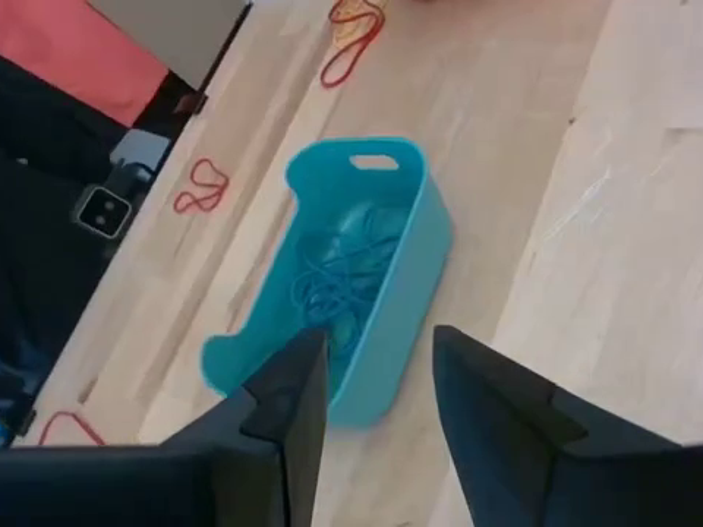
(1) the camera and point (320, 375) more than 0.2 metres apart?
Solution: No.
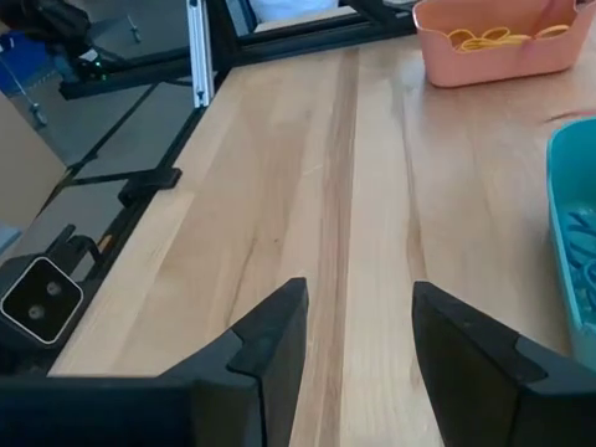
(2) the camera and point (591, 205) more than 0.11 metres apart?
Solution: Yes.
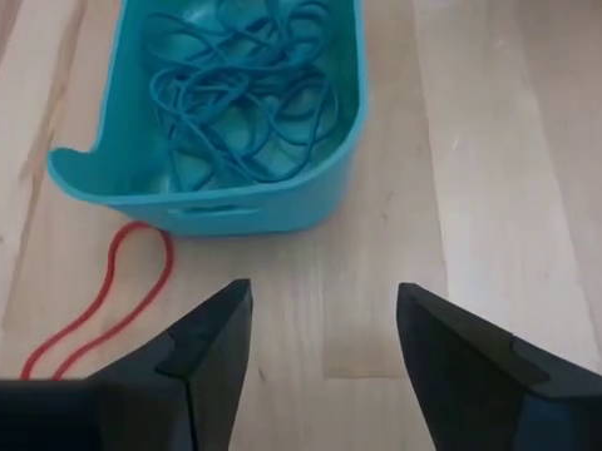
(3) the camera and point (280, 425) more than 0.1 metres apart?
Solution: Yes.
